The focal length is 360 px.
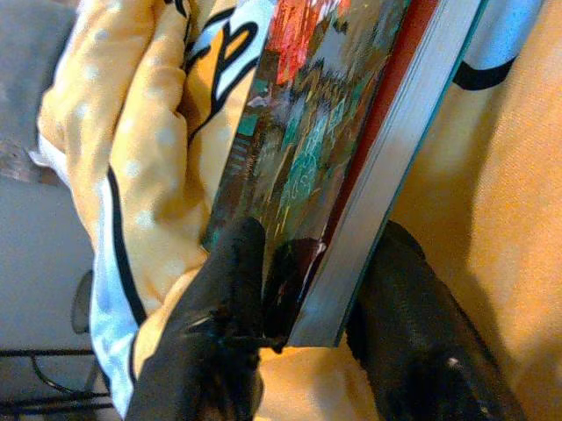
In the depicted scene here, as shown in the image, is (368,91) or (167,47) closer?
(368,91)

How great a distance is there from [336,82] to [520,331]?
0.075 meters

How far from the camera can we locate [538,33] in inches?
3.34

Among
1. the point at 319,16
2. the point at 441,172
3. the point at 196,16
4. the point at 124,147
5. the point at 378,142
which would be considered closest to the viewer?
the point at 378,142

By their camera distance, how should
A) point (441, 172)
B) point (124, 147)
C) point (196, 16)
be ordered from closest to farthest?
point (441, 172) → point (124, 147) → point (196, 16)

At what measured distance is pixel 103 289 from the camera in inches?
7.83

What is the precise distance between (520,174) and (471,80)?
0.035 metres

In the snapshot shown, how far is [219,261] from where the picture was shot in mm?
74

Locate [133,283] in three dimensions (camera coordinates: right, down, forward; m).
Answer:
(-0.081, 0.041, 0.194)

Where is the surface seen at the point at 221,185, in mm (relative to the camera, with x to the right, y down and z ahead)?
(-31, -12, 186)

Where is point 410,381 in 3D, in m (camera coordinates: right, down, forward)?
(0.022, 0.030, 0.061)

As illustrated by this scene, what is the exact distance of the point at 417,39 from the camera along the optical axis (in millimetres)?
70

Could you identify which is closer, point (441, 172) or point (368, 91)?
point (368, 91)

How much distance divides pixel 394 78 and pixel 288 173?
2.13 inches

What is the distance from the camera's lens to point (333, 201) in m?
0.075

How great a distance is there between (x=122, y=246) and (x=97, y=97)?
118mm

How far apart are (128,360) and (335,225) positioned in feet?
0.538

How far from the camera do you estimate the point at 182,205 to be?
21.1cm

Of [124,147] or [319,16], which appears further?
[124,147]

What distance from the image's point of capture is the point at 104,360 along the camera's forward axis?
19.9 cm

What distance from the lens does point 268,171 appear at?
14.4 cm

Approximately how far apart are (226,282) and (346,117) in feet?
0.158

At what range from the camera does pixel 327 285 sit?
0.236 feet
